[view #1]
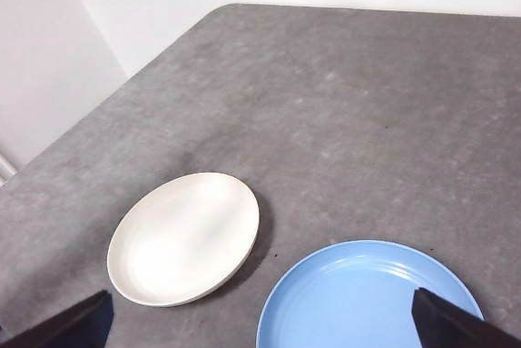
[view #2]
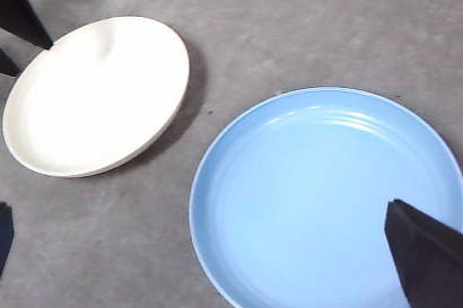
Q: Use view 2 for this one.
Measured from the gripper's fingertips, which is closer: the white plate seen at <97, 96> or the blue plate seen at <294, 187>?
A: the blue plate
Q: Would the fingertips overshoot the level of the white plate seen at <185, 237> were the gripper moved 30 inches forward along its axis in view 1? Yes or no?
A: yes
